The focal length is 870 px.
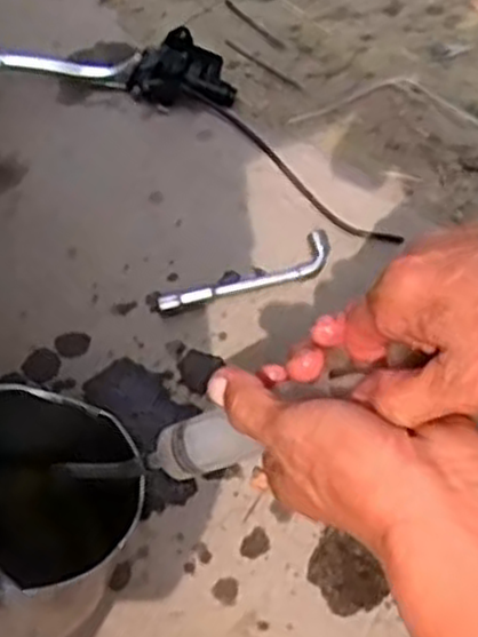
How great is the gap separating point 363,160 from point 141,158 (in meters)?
0.181

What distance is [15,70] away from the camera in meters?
0.723

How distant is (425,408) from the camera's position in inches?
14.00

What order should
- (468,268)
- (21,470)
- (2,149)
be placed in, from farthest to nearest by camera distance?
(2,149) > (21,470) > (468,268)

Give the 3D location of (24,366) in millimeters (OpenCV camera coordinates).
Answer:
(-154, 34, 623)

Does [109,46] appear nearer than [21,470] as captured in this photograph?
No

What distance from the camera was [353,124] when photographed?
28.72 inches

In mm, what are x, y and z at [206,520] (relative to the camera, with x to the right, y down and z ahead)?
(-22, 133, 575)

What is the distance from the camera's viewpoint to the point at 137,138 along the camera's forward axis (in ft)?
2.355

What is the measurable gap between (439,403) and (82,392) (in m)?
0.327

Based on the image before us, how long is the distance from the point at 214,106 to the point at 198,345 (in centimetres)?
21.0

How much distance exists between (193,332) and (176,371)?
0.031m

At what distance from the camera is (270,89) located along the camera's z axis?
754 millimetres

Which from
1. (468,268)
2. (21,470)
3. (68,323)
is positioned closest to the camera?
(468,268)

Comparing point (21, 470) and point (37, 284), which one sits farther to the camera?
point (37, 284)

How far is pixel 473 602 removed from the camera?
1.056 feet

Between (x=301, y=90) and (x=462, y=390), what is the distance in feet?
1.558

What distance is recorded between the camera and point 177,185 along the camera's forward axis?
2.285 ft

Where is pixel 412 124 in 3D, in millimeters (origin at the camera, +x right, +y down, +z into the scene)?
(145, -163, 729)

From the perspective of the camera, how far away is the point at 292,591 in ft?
1.806

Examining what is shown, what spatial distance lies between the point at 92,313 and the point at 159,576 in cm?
19.5

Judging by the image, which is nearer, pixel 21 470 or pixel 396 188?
pixel 21 470

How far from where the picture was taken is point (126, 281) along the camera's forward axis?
2.171 ft
